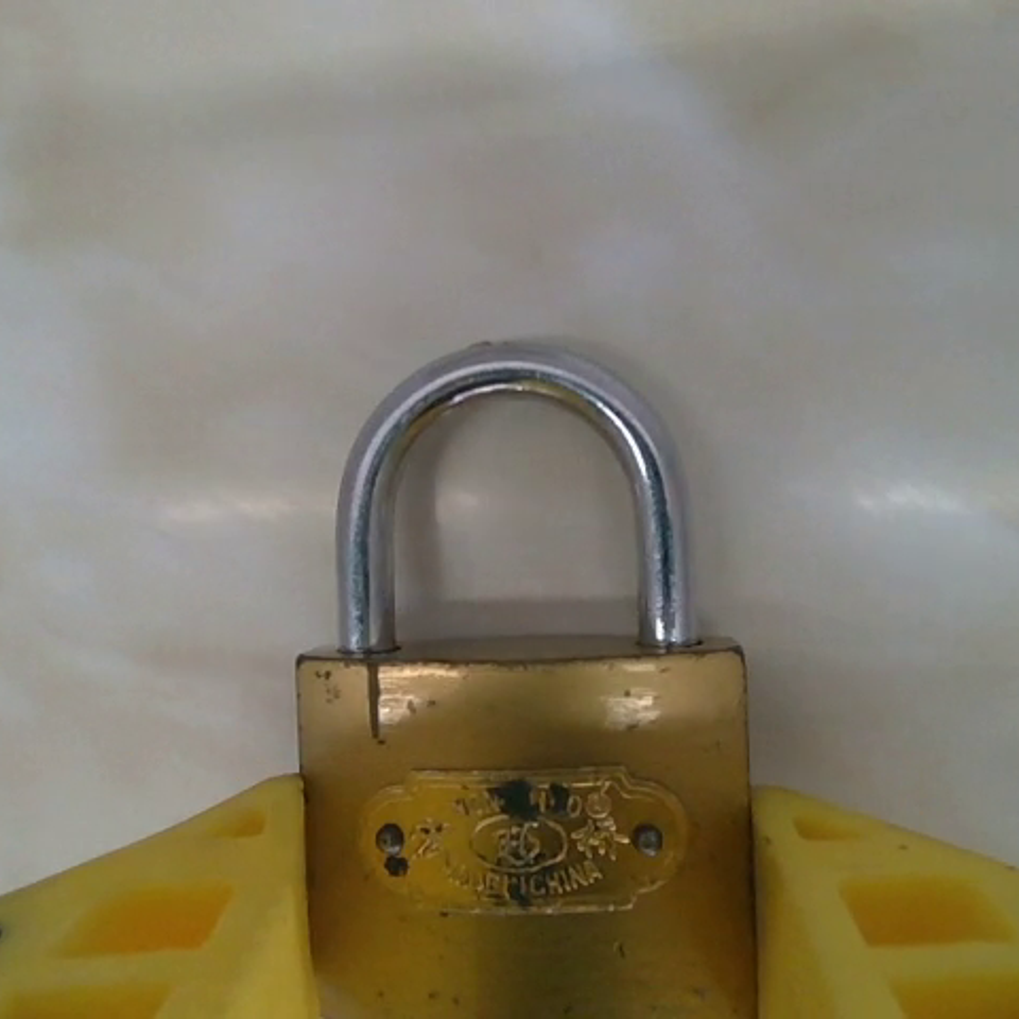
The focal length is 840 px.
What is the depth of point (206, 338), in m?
0.103
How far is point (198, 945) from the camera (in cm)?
6.1
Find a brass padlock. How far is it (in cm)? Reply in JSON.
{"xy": [527, 816], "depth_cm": 8.5}
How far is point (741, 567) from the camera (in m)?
0.097
